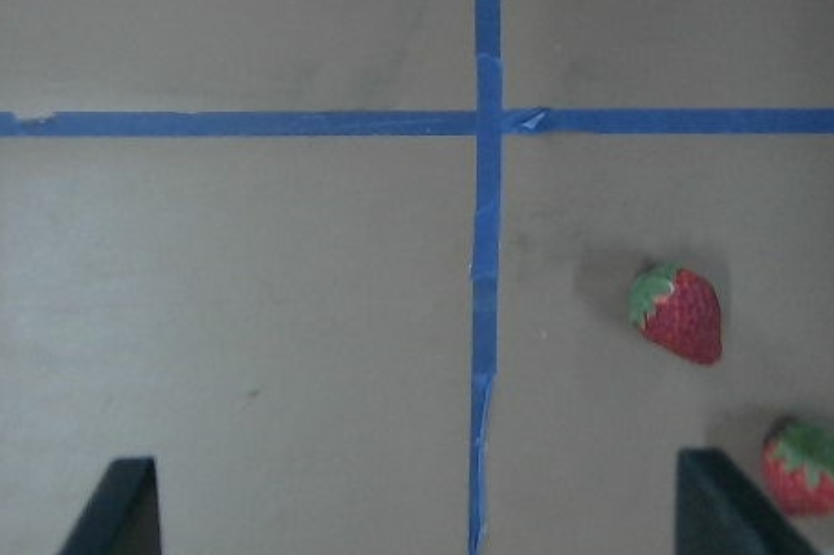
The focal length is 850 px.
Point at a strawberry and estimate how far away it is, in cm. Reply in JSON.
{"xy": [671, 301], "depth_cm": 31.5}
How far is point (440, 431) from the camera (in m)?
0.342
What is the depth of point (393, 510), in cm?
34.4
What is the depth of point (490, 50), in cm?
33.6
